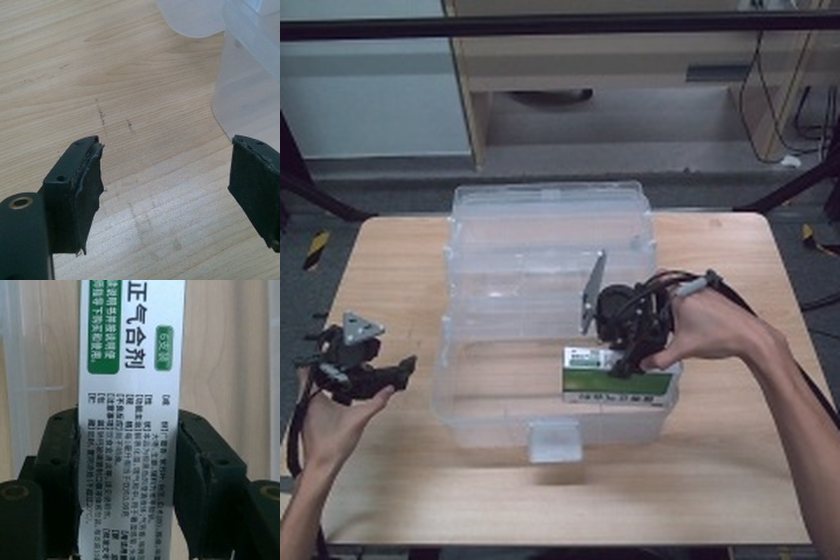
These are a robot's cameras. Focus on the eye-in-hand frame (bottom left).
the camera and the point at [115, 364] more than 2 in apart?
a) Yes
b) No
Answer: a) Yes
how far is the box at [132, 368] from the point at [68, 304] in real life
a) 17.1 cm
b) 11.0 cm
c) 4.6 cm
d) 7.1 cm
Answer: a) 17.1 cm
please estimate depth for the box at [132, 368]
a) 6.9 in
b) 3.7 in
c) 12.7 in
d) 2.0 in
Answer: b) 3.7 in
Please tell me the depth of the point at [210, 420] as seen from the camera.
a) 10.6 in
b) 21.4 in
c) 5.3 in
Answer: a) 10.6 in
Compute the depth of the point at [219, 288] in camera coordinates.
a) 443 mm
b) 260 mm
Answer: b) 260 mm
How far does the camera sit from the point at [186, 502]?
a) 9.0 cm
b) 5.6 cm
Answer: a) 9.0 cm
